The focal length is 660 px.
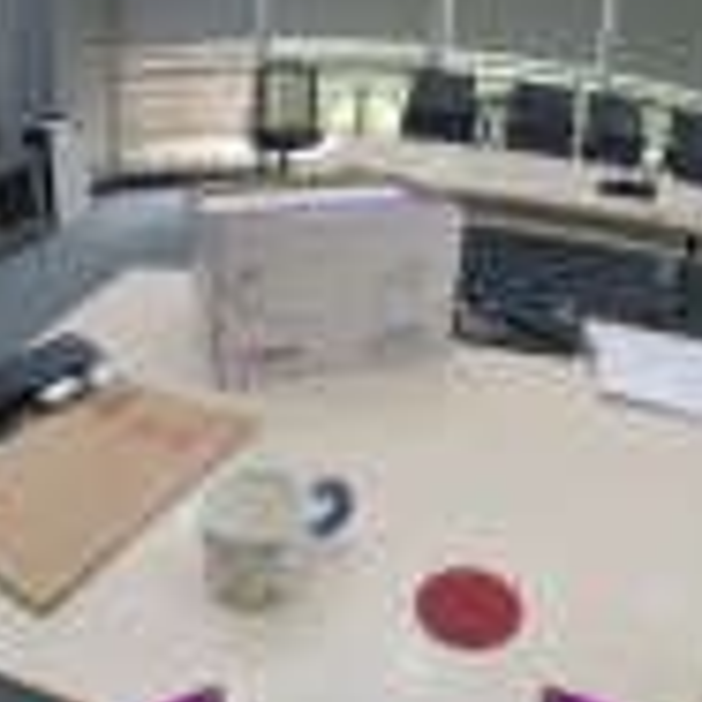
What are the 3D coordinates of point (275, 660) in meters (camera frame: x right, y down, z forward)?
(-0.060, 0.231, 0.458)

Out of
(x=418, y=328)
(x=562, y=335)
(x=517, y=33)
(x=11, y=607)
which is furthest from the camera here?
(x=517, y=33)

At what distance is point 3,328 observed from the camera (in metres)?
2.685

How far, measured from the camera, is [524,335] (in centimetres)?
96.1

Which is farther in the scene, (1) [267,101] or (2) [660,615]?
(1) [267,101]

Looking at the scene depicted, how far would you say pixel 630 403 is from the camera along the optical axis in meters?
0.828

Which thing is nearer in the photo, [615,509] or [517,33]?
[615,509]

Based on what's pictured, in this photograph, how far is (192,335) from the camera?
3.155 ft

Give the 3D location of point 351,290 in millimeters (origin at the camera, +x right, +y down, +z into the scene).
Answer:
(0, -74, 802)

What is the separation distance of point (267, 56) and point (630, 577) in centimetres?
518.0

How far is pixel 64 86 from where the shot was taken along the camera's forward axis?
418.4 cm

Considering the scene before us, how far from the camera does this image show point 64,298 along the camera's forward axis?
9.631ft

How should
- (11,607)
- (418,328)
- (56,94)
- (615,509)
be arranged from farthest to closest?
1. (56,94)
2. (418,328)
3. (615,509)
4. (11,607)

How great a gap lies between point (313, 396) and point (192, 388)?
0.155 meters

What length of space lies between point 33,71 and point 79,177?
0.978 metres

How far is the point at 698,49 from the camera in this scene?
4.656 meters

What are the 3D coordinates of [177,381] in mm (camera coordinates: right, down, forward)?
(-226, 35, 839)

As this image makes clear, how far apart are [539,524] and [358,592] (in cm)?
20.1

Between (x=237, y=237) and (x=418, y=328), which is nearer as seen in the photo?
(x=237, y=237)

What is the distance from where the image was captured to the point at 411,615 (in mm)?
505

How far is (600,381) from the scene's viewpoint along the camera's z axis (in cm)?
85.7

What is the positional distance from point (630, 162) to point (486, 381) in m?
4.621

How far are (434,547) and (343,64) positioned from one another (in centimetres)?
504.1
